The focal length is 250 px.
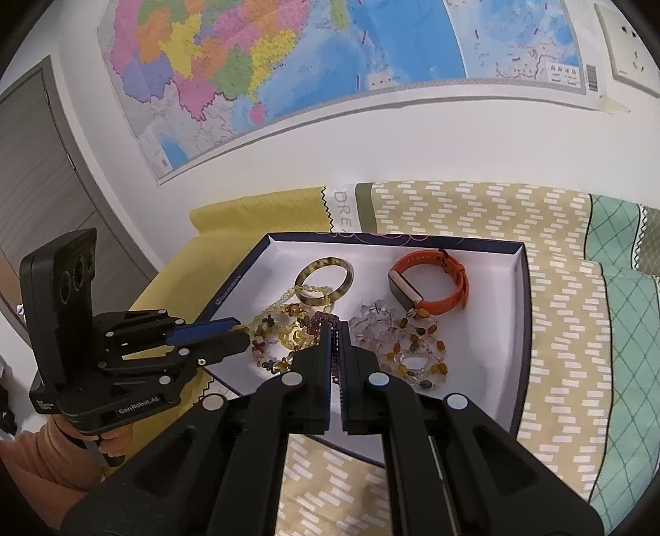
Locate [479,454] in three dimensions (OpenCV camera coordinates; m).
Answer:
(0.038, 0.049, 0.043)

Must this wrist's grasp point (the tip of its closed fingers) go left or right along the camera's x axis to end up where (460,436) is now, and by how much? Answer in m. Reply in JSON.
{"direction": "right", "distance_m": 0.034}

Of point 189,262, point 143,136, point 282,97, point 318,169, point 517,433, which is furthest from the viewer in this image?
point 143,136

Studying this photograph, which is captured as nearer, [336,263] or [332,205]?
[336,263]

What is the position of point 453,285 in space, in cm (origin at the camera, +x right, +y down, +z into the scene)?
(10.6, 1.8, 20.3)

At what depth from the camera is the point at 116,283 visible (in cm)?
103.0

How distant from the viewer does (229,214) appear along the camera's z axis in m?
0.473

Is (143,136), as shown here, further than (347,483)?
Yes

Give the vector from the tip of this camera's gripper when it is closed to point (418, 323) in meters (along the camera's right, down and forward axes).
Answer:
(0.066, 0.009, 0.056)

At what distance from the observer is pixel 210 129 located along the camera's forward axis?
14.47 inches

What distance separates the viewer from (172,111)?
0.369 m

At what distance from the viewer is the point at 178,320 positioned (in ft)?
0.552

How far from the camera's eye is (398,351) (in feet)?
0.578

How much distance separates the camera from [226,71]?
0.878 feet

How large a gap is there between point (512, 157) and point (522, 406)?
235mm

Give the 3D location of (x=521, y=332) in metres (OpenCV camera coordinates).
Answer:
(0.133, 0.048, 0.137)

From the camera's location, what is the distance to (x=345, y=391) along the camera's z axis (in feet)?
0.253

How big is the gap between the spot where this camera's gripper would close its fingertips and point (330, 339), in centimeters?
2.6

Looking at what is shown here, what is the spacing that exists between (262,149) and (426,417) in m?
0.396

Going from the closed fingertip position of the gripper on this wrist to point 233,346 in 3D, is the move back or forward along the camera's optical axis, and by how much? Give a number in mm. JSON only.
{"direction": "forward", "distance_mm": 32}

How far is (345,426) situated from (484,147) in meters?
0.275

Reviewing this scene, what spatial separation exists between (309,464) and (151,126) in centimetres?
70.5

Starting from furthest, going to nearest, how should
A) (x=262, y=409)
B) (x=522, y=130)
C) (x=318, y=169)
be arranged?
(x=318, y=169) > (x=522, y=130) > (x=262, y=409)

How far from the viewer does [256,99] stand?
11.47 inches

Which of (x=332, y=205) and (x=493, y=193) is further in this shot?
(x=332, y=205)

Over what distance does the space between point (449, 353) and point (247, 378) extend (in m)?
0.174

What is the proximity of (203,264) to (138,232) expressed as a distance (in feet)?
3.707
